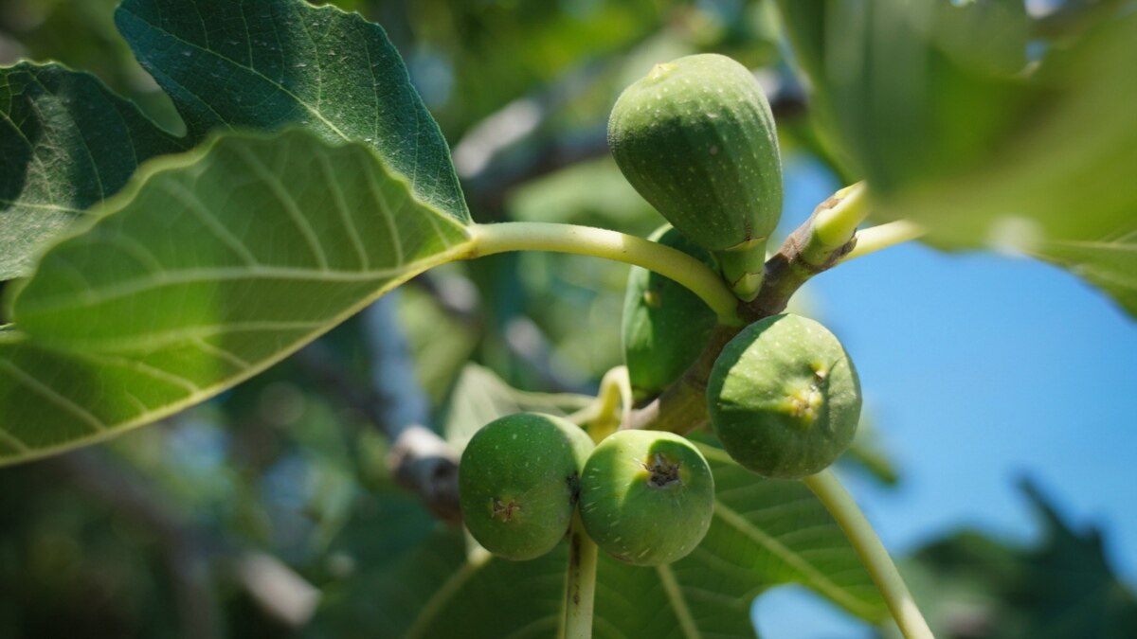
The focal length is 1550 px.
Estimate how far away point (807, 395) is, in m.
0.30
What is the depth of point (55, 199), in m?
0.33
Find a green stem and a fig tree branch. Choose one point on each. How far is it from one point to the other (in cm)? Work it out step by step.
Green stem: at (610, 252), depth ≈ 32.1 cm
Fig tree branch: at (767, 305), depth ≈ 32.6 cm
Difference in the image plane ≈ 3.5 cm
Depth difference = 32.6 − 32.1 = 0.5 cm
Straight-line distance = √(difference in the image plane² + depth difference²) = √(3.5² + 0.5²) = 3.5 cm
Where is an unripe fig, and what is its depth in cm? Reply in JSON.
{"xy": [704, 158], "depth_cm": 30.7}
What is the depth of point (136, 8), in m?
0.34
